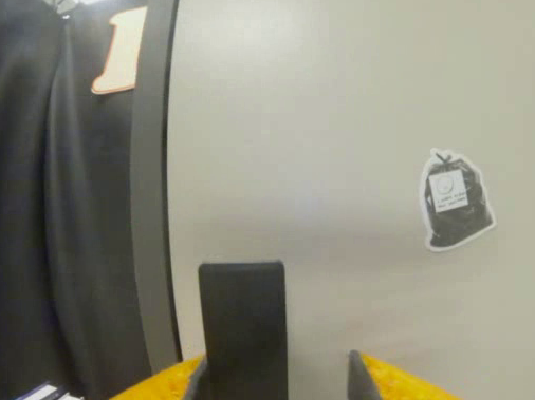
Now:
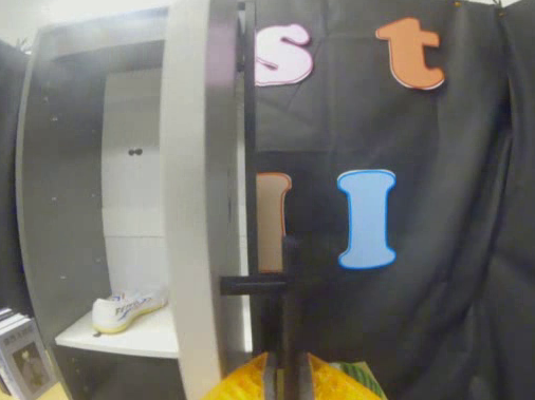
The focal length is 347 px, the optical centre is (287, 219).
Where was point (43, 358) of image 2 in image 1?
out of view
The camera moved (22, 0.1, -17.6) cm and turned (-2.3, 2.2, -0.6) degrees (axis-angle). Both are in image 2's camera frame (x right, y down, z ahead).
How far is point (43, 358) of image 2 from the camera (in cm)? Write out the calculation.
Same point in image 1: out of view, so can't triangulate
Depth by eye ≈ 62.2 cm
